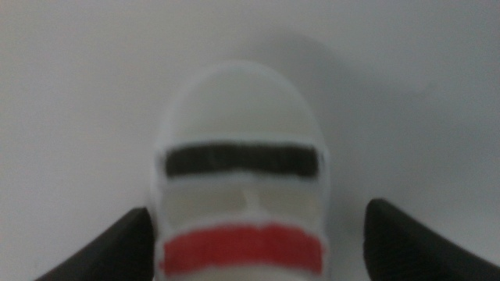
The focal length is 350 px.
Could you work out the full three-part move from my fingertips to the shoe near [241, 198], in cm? 0.6 to the left / 2.3 up / 1.7 back
